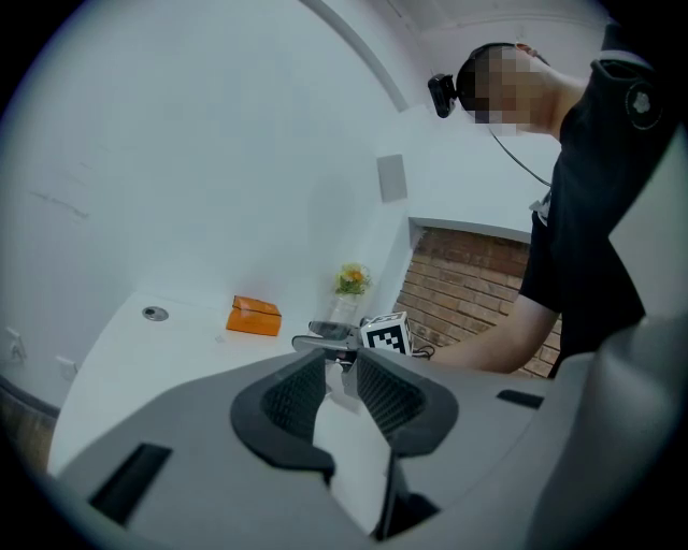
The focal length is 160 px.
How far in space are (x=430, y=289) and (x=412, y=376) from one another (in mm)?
782

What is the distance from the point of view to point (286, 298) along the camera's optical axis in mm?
596

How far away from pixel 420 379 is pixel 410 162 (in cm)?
88.7

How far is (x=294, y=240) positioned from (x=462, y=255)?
0.76 metres

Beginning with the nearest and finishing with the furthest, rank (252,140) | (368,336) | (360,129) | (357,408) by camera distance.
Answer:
(368,336)
(357,408)
(252,140)
(360,129)

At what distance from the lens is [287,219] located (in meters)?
0.53

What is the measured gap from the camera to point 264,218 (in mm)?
475

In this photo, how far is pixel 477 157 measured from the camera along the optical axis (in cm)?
56.2

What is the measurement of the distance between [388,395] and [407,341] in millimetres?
165

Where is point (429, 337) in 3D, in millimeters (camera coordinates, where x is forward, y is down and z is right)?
(682, 304, 401)

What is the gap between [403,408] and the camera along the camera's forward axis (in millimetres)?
64

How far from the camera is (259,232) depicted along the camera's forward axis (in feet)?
1.56

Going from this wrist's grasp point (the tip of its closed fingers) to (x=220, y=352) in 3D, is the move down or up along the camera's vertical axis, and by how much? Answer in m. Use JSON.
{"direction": "down", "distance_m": 0.120}

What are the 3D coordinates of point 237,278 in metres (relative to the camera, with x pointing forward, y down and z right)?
(0.460, 0.017, -0.339)

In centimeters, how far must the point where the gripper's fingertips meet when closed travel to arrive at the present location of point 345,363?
16.6

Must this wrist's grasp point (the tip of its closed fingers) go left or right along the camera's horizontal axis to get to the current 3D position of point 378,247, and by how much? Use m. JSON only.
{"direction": "right", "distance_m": 0.161}

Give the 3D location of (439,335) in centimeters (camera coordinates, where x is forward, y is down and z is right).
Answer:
(65.6, 28.7, 43.7)

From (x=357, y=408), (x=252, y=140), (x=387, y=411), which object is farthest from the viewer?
(x=252, y=140)

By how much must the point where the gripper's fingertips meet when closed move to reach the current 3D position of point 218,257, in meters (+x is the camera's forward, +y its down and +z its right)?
(0.298, -0.101, -0.377)

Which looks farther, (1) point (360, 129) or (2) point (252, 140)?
(1) point (360, 129)

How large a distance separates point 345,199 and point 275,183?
11.93 inches

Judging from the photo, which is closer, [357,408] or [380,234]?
[357,408]

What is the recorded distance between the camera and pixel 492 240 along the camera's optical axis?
1.950 ft

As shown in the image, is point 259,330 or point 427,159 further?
point 427,159

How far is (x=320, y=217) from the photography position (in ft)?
2.00

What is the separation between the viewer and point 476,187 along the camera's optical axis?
55.5cm

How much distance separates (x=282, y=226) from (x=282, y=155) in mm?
242
